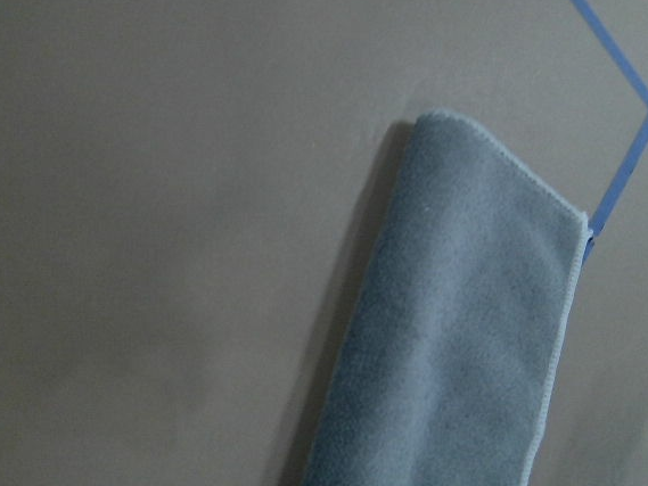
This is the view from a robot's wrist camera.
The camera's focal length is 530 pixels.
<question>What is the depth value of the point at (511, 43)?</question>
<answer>10.0 inches</answer>
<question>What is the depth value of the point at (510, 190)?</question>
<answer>9.6 inches</answer>
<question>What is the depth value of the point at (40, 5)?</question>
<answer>6.6 inches</answer>
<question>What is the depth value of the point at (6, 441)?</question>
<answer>6.3 inches</answer>
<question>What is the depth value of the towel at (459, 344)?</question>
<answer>9.1 inches</answer>
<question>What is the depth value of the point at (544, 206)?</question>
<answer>10.1 inches</answer>
